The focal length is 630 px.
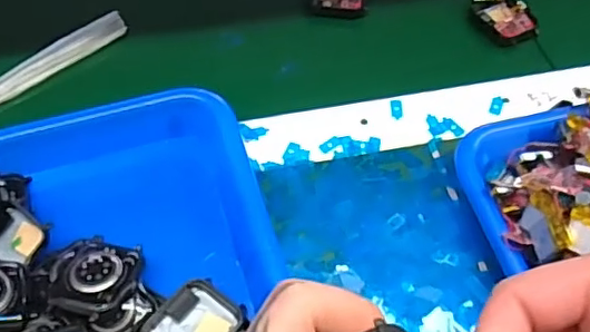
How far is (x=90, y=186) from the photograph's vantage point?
385 millimetres

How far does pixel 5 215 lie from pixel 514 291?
0.855 feet

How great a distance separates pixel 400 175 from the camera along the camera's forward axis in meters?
0.388

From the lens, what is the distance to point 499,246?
0.333 meters

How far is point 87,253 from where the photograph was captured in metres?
0.328

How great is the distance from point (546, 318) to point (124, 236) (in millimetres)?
239

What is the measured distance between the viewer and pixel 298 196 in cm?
37.9

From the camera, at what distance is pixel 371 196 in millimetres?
380

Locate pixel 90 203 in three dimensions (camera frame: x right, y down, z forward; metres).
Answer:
(-0.122, 0.021, 0.380)

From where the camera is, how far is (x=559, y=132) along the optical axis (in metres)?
0.366

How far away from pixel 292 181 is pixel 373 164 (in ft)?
0.170

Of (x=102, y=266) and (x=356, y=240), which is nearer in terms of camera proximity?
(x=102, y=266)

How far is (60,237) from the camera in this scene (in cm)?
36.5

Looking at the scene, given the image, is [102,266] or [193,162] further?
[193,162]

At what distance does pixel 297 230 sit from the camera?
14.45 inches

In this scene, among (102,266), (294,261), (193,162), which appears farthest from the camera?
(193,162)

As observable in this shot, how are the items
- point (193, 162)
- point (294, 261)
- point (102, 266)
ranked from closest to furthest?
1. point (102, 266)
2. point (294, 261)
3. point (193, 162)

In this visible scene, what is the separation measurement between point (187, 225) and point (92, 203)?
6.0 cm

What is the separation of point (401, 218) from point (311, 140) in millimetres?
76

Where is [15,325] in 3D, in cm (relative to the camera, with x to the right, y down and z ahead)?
(-13.2, 7.4, 30.6)

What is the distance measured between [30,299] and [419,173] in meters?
0.226

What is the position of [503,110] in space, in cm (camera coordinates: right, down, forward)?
(13.9, -3.7, 41.7)

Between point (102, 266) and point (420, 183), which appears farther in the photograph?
point (420, 183)
